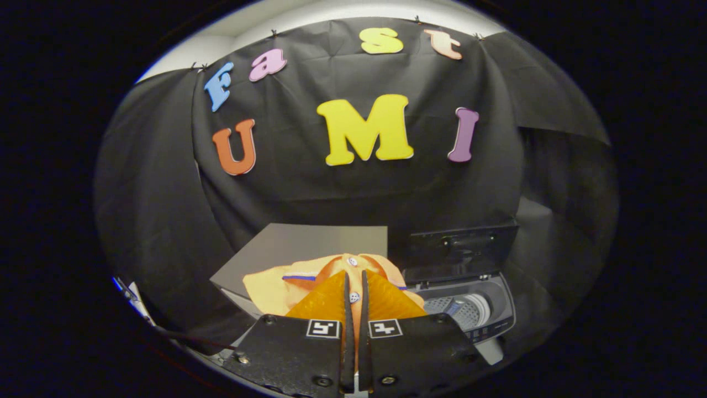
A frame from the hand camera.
Seen from the camera, the spot at [482, 135] lies at a depth of 641 millimeters.
In this image, the depth of the spot at [473, 133] is roughly 648 millimeters.
The spot at [396, 312] lies at roughly 77 millimeters from the camera.
The spot at [424, 241] appears at a camera distance of 425 millimeters.
The camera is separated from the spot at [458, 286] by 436 millimeters.
From the camera's viewpoint, the closer of the spot at [360, 215] and the spot at [420, 259] is the spot at [420, 259].
In the real scene, the spot at [473, 133] and the spot at [420, 259] are separated by 696 millimeters, point to point.
